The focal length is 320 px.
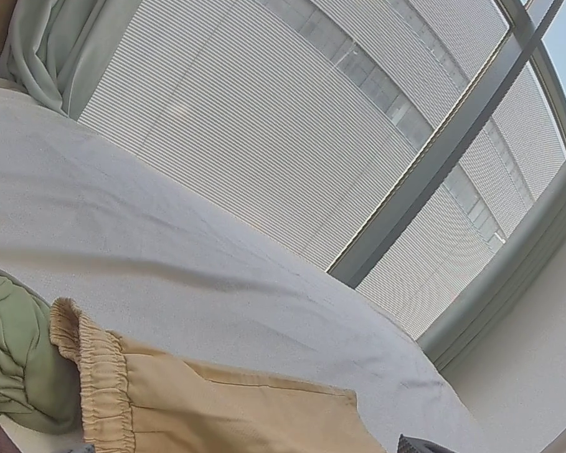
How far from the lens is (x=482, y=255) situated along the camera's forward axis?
5.708ft

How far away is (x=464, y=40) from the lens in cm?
135.9

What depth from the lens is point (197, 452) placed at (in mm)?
162

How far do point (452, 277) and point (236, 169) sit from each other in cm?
132.1

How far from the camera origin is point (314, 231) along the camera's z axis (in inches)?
58.33

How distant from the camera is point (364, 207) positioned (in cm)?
152.0

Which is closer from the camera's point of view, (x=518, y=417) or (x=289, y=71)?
(x=289, y=71)

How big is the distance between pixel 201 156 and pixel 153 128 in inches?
8.11

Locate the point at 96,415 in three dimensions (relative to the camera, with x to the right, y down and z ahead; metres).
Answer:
(-0.106, 0.106, 0.144)

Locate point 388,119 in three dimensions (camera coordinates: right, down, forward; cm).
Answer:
(45.9, -46.8, 138.9)

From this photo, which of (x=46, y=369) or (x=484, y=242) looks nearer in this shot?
(x=46, y=369)

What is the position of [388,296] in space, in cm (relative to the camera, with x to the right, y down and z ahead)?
(55.5, 35.1, 162.8)

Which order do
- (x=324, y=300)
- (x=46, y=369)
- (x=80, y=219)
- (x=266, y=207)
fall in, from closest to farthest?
1. (x=46, y=369)
2. (x=80, y=219)
3. (x=324, y=300)
4. (x=266, y=207)

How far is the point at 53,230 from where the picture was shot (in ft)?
1.148

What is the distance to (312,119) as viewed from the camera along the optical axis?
128.7 cm

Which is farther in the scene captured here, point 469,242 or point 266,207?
point 469,242

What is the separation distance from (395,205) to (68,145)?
130.6 cm

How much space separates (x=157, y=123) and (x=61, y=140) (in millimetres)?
479

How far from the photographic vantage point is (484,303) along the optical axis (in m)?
1.699

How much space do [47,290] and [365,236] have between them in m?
1.404

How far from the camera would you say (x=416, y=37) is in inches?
50.59

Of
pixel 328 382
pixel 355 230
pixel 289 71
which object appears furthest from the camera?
pixel 355 230

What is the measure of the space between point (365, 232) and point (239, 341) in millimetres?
1204
